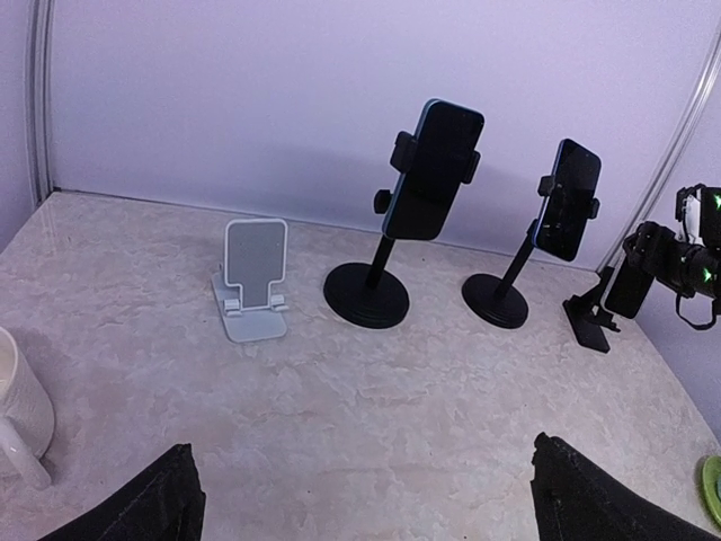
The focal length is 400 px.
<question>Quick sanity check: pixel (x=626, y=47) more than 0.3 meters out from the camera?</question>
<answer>yes</answer>
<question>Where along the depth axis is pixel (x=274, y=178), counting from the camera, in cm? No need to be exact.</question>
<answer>60 centimeters.</answer>
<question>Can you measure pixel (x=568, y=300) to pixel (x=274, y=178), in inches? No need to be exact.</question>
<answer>I'd say 22 inches.</answer>
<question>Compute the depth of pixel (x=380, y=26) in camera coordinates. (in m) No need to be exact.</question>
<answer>0.48 meters from the camera.</answer>
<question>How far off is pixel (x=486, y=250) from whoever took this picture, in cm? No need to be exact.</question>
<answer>Depth: 77 centimeters.</answer>
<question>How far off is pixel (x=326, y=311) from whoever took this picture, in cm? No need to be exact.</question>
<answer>The depth is 48 centimeters.</answer>
